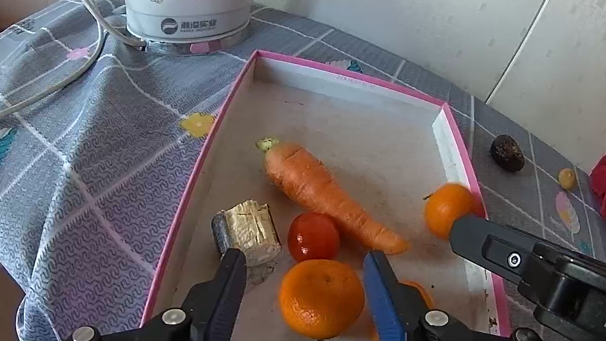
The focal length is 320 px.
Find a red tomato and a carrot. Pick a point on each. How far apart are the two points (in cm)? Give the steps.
Red tomato: at (314, 237), depth ~ 16.1 cm
Carrot: at (332, 196), depth ~ 17.9 cm
Offset in the image plane ~ 2.3 cm
Depth offset = 17.9 - 16.1 = 1.8 cm
Total distance = sqrt(offset in the image plane**2 + depth offset**2) = sqrt(2.3**2 + 1.8**2) = 2.9 cm
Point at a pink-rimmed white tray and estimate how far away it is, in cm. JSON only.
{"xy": [204, 150], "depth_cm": 17.4}
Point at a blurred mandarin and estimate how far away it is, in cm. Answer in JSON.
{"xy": [452, 209], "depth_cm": 17.9}
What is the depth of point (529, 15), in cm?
27.8
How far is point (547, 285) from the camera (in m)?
0.059
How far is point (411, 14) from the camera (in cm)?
35.3
